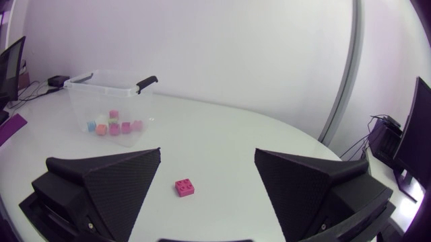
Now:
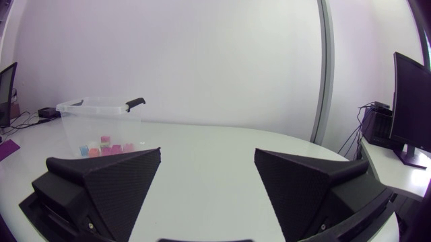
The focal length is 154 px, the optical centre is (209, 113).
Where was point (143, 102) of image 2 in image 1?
[156, 80]
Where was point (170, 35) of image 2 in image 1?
[191, 9]
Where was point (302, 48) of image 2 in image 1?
[328, 45]
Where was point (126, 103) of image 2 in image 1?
[137, 84]
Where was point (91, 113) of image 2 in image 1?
[100, 93]
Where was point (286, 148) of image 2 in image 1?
[293, 145]
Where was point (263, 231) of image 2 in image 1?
[253, 231]
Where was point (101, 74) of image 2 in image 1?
[115, 43]
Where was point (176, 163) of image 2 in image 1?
[183, 145]
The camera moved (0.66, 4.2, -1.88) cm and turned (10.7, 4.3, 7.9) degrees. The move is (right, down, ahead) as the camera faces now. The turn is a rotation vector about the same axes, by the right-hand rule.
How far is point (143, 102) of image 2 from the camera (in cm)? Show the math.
Same point in image 1: (156, 80)
Lens distortion: small
Without the rotation = (156, 80) rotated by (-10.7, -4.3, -7.9) degrees = (142, 117)
Shift in y = 117 − 102 = 15 px
Pixels from centre = 117 − 113 = 4 px
Depth = (focal length × move down − pixels from centre × move ahead) / shift = (154 × 4.2 − 4 × (-1.88)) / 15 = (646.8 − (-7.52)) / 15 = 654.32 / 15 = 43.6 cm
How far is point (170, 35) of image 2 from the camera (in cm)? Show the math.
Same point in image 1: (191, 9)
Lens distortion: too large to triangulate
Estimated depth ≈ 68.2 cm
